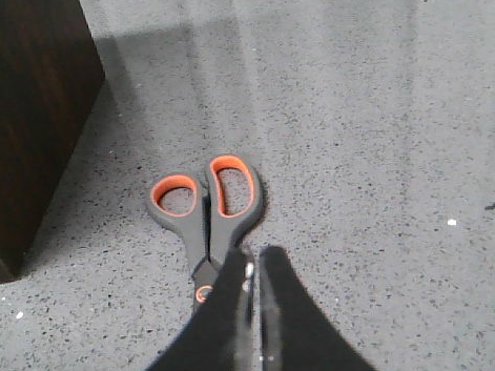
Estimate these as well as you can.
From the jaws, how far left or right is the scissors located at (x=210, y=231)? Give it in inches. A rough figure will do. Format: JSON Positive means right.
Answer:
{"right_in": -1}
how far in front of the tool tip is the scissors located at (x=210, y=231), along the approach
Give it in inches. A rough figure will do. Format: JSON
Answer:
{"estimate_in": 7}
